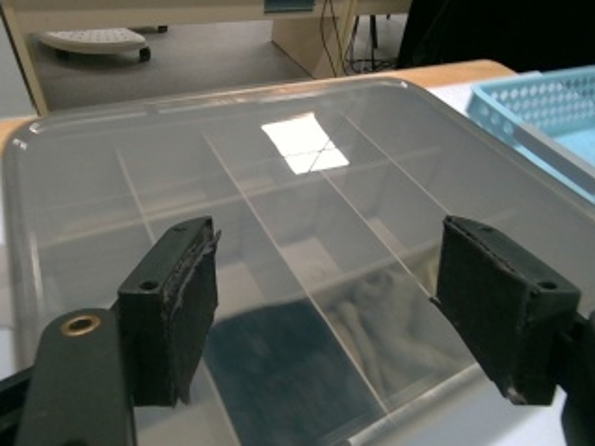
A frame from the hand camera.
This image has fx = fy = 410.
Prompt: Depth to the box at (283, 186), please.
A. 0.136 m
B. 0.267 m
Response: B

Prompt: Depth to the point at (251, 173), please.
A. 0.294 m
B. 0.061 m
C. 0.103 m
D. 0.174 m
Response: A

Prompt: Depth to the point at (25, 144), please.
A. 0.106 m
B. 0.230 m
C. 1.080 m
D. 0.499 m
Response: B

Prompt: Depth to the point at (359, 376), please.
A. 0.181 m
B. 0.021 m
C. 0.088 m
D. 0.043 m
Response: A

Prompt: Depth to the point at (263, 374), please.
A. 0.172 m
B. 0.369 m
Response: A

